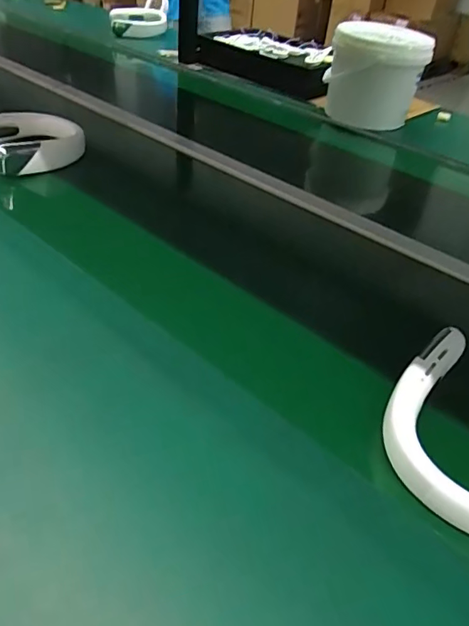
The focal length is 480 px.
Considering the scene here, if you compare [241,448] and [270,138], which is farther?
[270,138]

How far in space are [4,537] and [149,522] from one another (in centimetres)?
11.0

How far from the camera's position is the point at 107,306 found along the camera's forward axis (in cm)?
58.2

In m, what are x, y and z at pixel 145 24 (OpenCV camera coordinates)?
(-0.331, -1.071, 1.778)

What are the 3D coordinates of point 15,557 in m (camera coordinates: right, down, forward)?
(-0.163, 0.183, 0.358)

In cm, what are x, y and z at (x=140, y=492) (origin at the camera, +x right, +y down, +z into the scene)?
(-8.1, 15.3, 41.1)

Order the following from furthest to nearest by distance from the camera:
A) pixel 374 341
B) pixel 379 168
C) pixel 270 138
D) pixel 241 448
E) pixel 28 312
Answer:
1. pixel 374 341
2. pixel 270 138
3. pixel 379 168
4. pixel 28 312
5. pixel 241 448

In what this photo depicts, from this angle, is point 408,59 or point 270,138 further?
point 270,138

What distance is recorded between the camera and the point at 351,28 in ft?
3.930

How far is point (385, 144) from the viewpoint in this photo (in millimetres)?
1233

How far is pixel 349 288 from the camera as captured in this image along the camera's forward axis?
1736 millimetres

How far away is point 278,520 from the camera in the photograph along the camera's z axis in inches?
15.49

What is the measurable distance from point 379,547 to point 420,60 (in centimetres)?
111.9

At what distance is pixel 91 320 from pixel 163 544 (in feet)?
0.922

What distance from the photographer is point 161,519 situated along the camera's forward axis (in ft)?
1.286

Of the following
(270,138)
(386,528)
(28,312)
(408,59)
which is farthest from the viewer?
(270,138)

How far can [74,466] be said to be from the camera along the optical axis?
0.428 m

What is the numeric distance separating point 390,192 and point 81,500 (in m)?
1.182

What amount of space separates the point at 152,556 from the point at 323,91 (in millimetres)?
1333

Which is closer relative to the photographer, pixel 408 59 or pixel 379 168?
pixel 408 59

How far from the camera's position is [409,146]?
1.219 metres

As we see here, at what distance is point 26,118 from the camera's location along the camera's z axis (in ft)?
3.202

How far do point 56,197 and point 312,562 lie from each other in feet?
2.473
